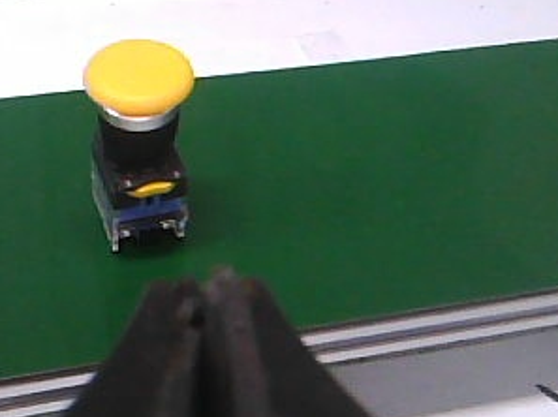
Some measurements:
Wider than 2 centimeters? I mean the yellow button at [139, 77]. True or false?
True.

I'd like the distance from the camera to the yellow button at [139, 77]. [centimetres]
Roughly 31 centimeters.

